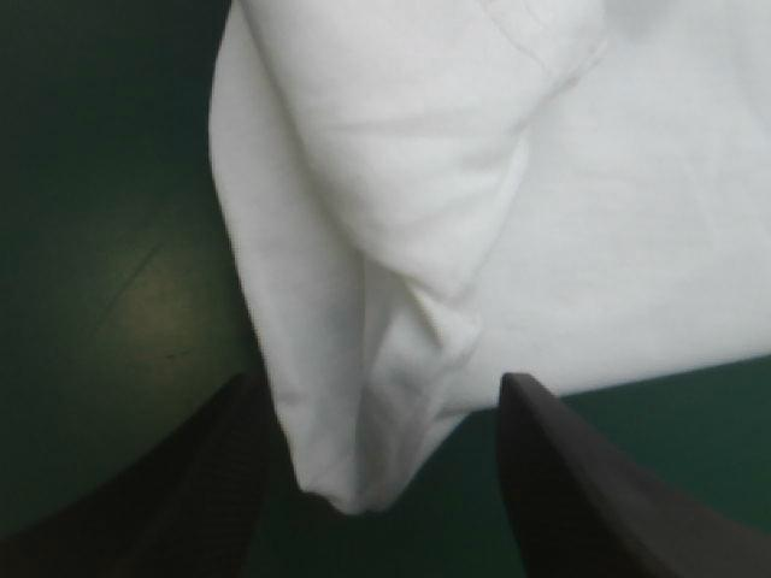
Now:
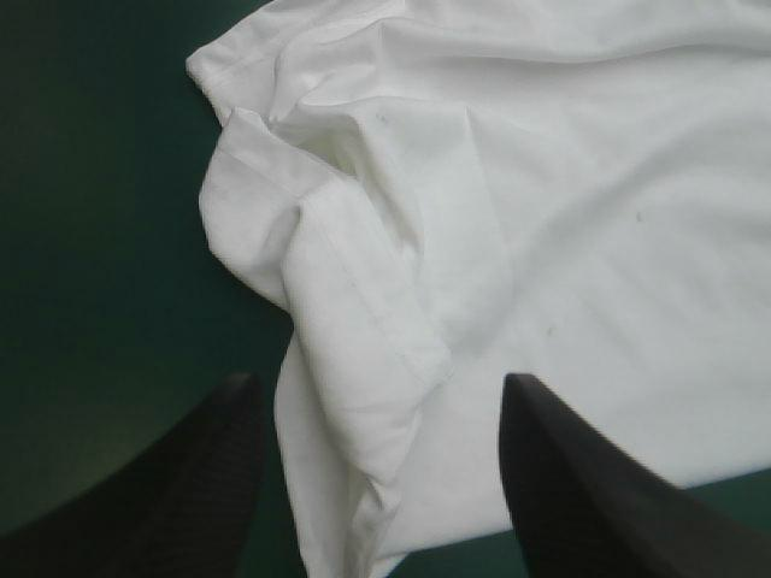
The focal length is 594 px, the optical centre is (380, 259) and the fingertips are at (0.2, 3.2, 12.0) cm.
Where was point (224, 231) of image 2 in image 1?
out of view
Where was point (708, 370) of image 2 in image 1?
out of view
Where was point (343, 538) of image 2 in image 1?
[354, 398]
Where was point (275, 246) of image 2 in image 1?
out of view
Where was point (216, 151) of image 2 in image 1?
out of view
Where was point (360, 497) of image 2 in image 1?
[390, 322]
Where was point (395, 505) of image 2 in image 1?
[470, 342]
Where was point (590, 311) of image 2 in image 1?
out of view
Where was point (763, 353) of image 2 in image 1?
out of view
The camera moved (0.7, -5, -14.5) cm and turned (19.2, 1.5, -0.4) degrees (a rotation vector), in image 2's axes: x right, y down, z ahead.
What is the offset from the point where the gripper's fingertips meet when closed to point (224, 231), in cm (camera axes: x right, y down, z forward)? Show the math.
In image 1: out of view, so can't triangulate
Depth ≈ 29.2 cm
Right of the camera = (x − centre x) × depth / focal length = (224 − 380) × 29.2 / 594 = -7.7 cm
Down from the camera = (y − centre y) × depth / focal length = (231 − 259) × 29.2 / 594 = -1.4 cm
From the fingertips = (right, down, depth) − fingertips = (-7.7, -1.4, 29.2) − (0.2, 3.2, 12.0) = (-7.9, -4.6, 17.2) cm
Between the fingers? no
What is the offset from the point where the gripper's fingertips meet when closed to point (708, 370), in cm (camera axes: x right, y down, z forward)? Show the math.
In image 1: out of view, so can't triangulate
Depth ≈ 29.5 cm
Right of the camera ≈ 16.1 cm
Down from the camera ≈ 5.4 cm
From the fingertips = (right, down, depth) − fingertips = (16.1, 5.4, 29.5) − (0.2, 3.2, 12.0) = (15.9, 2.2, 17.5) cm
Between the fingers? no
